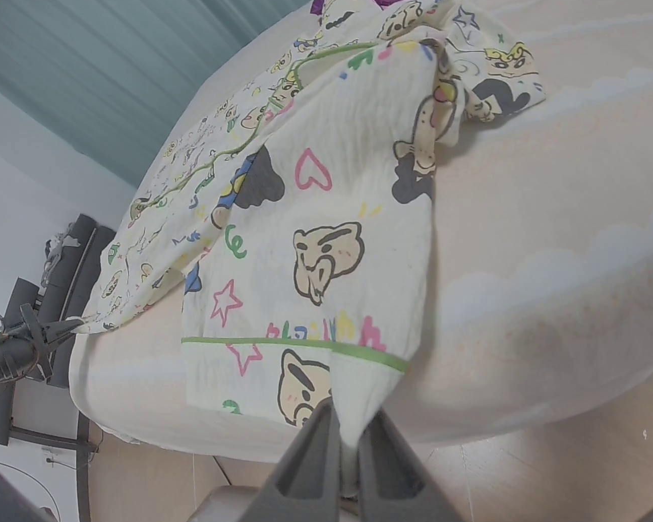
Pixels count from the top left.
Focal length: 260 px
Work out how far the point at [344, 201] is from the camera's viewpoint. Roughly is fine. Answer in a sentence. The camera is separated from the point at [344, 201] by 11 cm.
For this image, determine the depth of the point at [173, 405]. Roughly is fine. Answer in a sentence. Seen from the camera, the point at [173, 405] lies at a depth of 15 cm.
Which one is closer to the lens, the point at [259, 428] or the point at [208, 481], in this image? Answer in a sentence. Of the two, the point at [259, 428] and the point at [208, 481], the one nearest the camera is the point at [259, 428].
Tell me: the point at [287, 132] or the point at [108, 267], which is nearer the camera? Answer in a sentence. Between the point at [108, 267] and the point at [287, 132], the nearer to the camera turns out to be the point at [287, 132].
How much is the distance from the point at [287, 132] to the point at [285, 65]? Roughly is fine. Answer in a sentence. The vector from the point at [287, 132] to the point at [285, 65] has a length of 32 cm.
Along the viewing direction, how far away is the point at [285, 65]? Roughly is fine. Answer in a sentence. Along the camera's viewing axis, the point at [285, 65] is 33 cm out.
